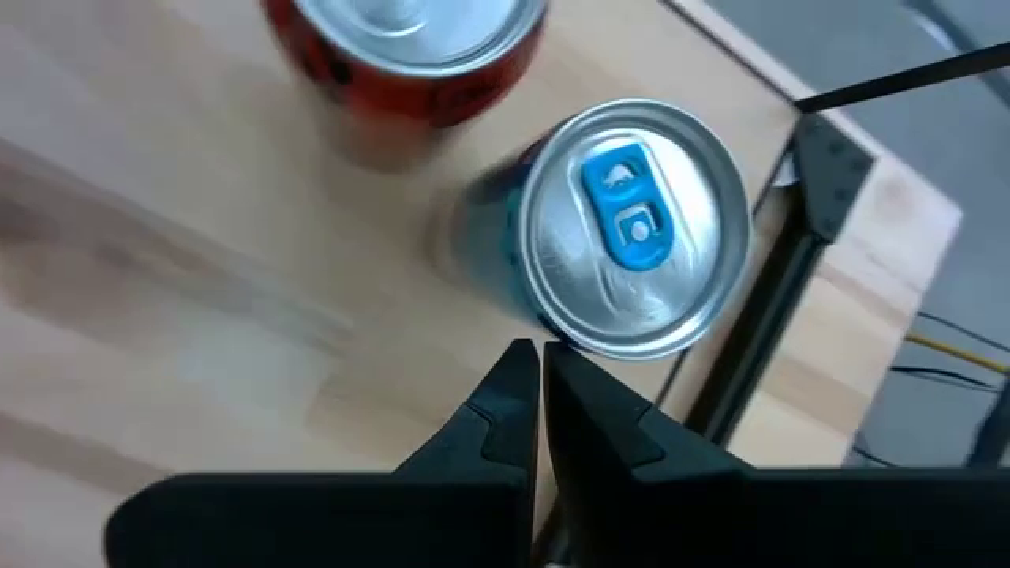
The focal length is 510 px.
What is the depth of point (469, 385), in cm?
28.5
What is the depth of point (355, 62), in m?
0.100
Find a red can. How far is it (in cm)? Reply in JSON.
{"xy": [407, 46], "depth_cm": 10.1}
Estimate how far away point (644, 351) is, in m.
0.107
